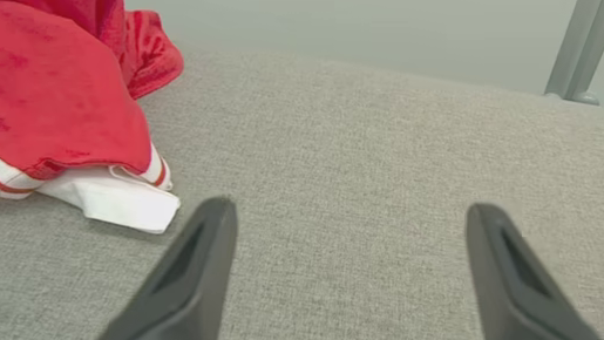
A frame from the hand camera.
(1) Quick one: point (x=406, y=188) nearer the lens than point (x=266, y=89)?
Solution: yes
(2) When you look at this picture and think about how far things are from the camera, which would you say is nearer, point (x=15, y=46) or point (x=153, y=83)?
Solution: It looks like point (x=15, y=46) is nearer.
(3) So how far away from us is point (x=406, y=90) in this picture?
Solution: Its depth is about 44.1 cm.
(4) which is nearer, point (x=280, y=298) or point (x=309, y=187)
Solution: That's point (x=280, y=298).
